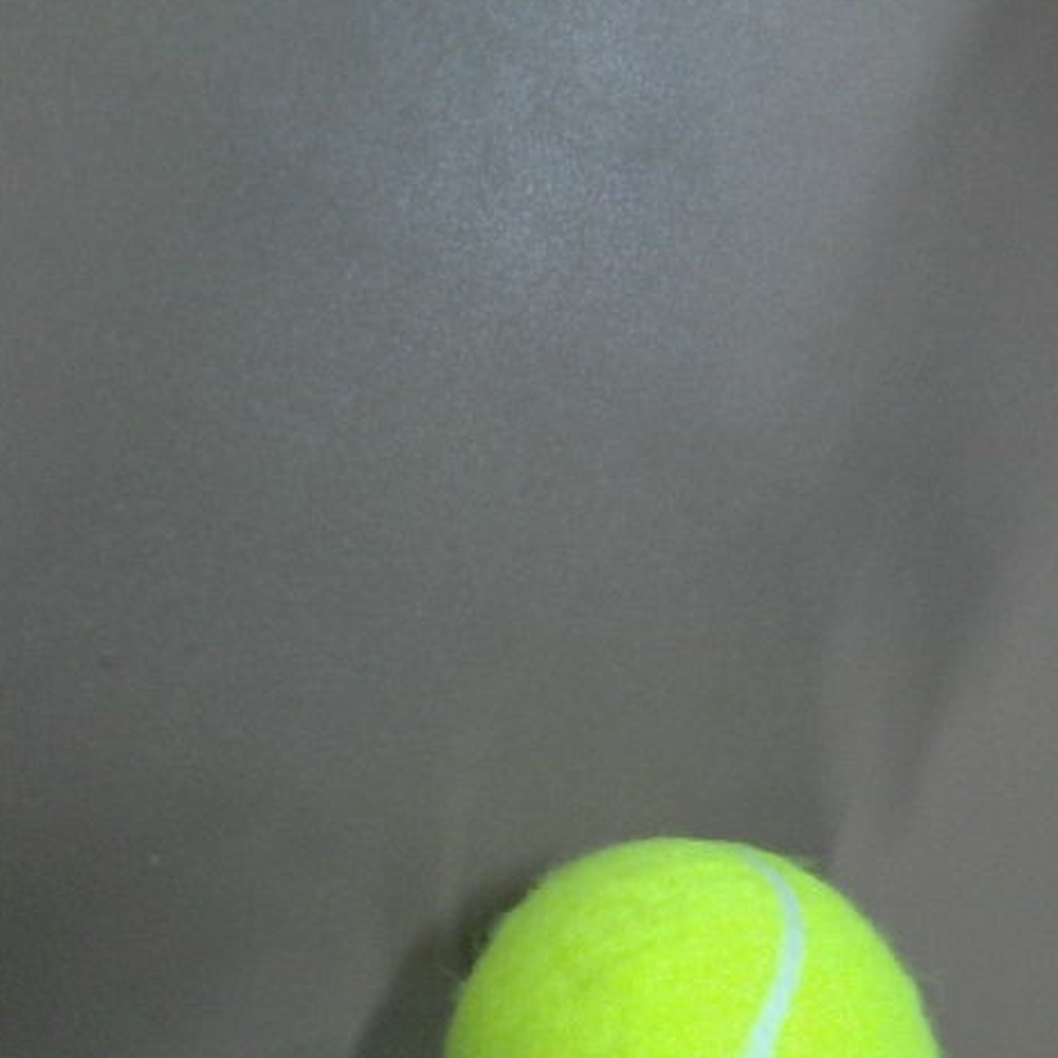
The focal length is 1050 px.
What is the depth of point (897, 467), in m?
0.205
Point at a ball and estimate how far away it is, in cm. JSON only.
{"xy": [663, 945], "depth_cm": 13.4}
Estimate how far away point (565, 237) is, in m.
0.182
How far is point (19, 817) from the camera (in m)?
0.151
